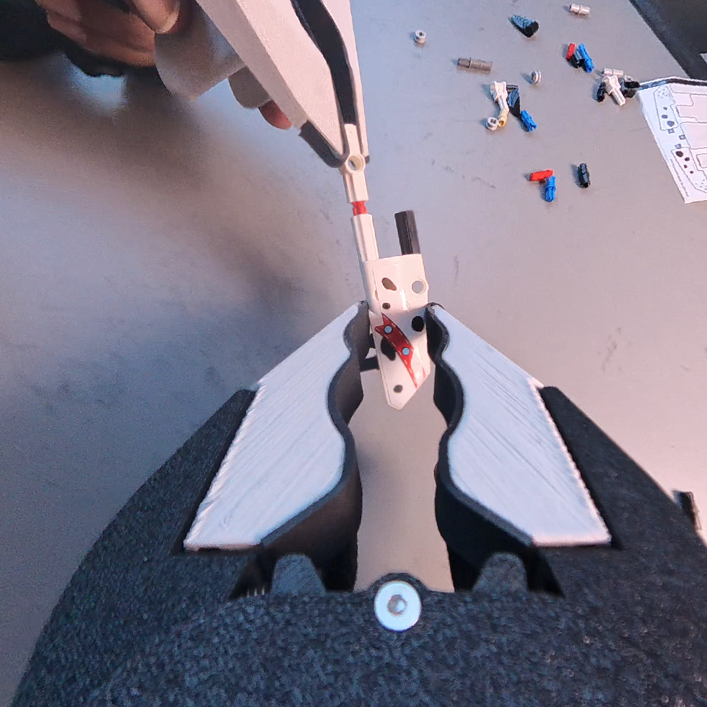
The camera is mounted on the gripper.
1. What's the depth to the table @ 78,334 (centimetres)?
17.7 centimetres
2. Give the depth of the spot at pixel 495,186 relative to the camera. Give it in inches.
8.9 inches
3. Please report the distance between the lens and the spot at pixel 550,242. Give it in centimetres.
21.5 centimetres
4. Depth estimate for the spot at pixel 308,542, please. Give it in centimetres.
6.9 centimetres
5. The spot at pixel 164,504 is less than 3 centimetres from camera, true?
no
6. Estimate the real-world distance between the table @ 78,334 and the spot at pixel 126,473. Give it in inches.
2.4 inches
